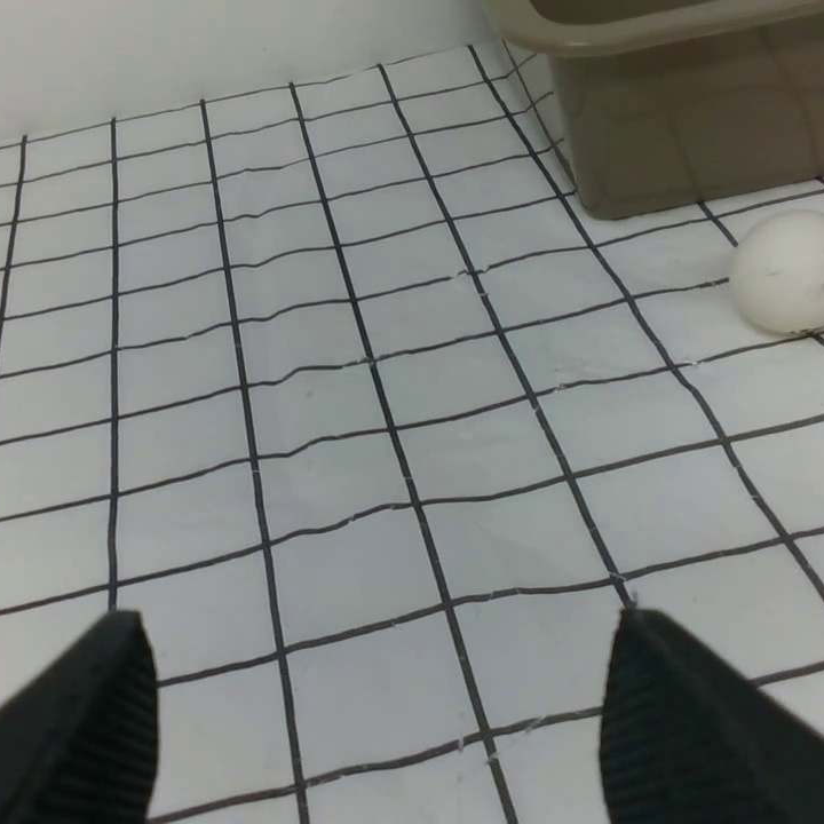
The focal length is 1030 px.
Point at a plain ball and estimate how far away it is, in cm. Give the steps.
Pixel: (798, 255)
Edge pixels: (796, 211), (796, 333)
Size in pixels = 333 - 211 = 122 px
Actual size ~ 4.0 cm
Distance from the camera = focal length * actual size / size in pixels = 1030 * 4.0 / 122 = 33.8 cm
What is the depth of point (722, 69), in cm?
36.5
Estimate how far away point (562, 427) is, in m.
0.334
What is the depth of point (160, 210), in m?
0.477
